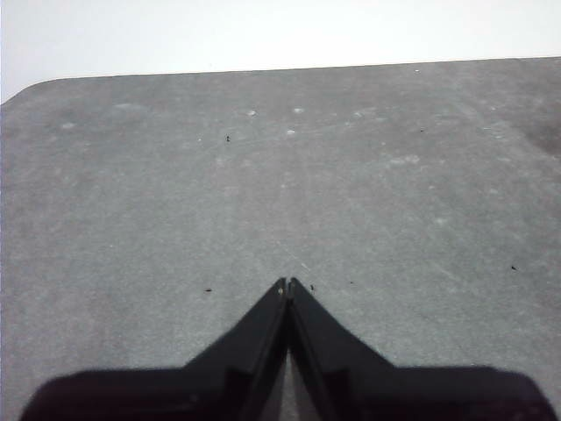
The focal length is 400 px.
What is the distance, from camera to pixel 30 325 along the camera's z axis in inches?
9.89

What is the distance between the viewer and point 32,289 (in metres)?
0.277

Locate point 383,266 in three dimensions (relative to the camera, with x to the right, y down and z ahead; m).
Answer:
(0.070, 0.040, 0.290)

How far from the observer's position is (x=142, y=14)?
2.073 feet

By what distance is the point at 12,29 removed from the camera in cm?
62.4

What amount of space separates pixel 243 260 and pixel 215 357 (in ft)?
0.708

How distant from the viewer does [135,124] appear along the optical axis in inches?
20.16

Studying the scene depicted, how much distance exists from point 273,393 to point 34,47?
2.438ft

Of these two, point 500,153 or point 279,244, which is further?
point 500,153

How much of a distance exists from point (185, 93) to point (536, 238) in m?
0.500

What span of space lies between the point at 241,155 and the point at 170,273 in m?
0.186

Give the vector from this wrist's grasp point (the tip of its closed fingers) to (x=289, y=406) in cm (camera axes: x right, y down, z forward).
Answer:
(0.1, 7.5, 7.6)

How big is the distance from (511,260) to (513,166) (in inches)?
6.06

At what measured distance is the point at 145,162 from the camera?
1.402ft

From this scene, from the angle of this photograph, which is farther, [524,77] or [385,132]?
[524,77]

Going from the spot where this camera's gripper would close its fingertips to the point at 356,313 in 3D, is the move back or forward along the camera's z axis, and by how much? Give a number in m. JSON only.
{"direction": "forward", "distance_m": 0.123}

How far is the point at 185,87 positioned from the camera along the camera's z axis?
2.071 ft

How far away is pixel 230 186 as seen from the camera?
0.385m

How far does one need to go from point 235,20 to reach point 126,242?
472 mm

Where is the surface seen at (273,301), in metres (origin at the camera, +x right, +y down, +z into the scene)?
(-0.004, 0.025, 0.111)

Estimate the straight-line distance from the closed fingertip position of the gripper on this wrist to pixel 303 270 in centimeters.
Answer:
15.7

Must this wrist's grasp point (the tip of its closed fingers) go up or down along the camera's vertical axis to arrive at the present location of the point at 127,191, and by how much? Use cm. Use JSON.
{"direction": "up", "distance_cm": 4.5}

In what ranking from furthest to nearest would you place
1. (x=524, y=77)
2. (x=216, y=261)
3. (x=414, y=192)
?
(x=524, y=77)
(x=414, y=192)
(x=216, y=261)

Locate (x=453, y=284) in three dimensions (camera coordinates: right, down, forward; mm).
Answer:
(114, 51, 275)

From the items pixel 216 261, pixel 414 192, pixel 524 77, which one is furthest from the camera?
pixel 524 77

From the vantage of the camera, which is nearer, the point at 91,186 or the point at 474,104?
the point at 91,186

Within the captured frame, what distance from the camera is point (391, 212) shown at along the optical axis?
345 mm
